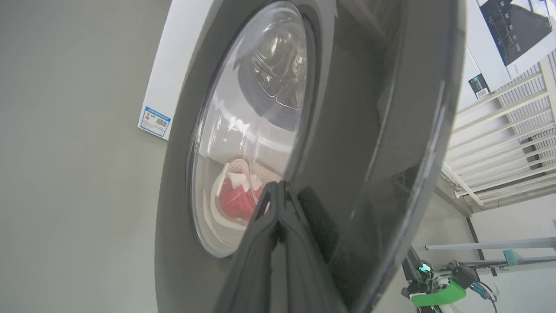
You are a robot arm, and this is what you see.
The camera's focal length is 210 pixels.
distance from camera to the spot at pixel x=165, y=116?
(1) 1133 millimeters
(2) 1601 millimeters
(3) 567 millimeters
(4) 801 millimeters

3

